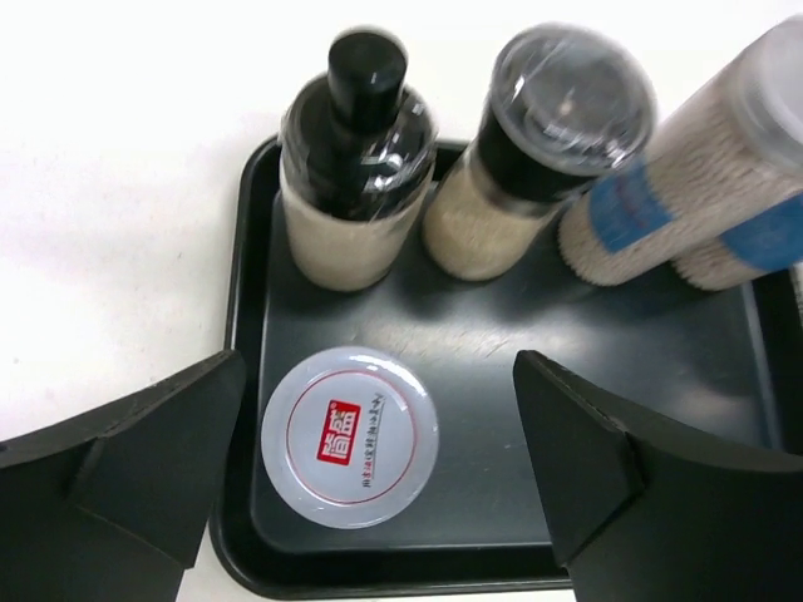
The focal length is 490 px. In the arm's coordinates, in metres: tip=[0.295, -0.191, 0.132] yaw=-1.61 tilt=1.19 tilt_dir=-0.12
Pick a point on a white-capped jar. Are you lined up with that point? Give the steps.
White-capped jar: at (349, 437)
Where the gripper would land if lowered vertically: (365, 376)
Offset right in the image ≈ -0.005 m
Offset up in the image ≈ -0.021 m
Image right, in the arm's axes = (cos(yaw), sin(yaw)) = (cos(-1.61), sin(-1.61)) = (-0.039, -0.999)
Image up, in the arm's axes = (-sin(yaw), cos(yaw)) = (0.999, -0.039)
Move = offset right · image right + offset up · image up = -0.005 · (-0.039, -0.999) + (-0.021) · (0.999, -0.039) = (-0.021, 0.006) m
Target = tip + move = (0.295, -0.191) + (-0.021, 0.006) = (0.274, -0.185) m
Distance to move = √((-0.021)² + 0.006²) = 0.022 m
Lined up (within 0.02 m)? 0.022 ≥ 0.02, so no
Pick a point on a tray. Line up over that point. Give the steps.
Tray: at (502, 378)
Where the gripper would land if lowered vertically: (365, 376)
Offset right in the image ≈ 0.090 m
Offset up in the image ≈ 0.016 m
Image right, in the arm's axes = (cos(yaw), sin(yaw)) = (cos(-1.61), sin(-1.61)) = (-0.039, -0.999)
Image up, in the arm's axes = (-sin(yaw), cos(yaw)) = (0.999, -0.039)
Move = offset right · image right + offset up · image up = 0.090 · (-0.039, -0.999) + 0.016 · (0.999, -0.039) = (0.012, -0.091) m
Target = tip + move = (0.295, -0.191) + (0.012, -0.091) = (0.307, -0.282) m
Distance to move = √(0.012² + (-0.091)²) = 0.092 m
Already lined up (within 0.02 m)? 0.092 ≥ 0.02, so no
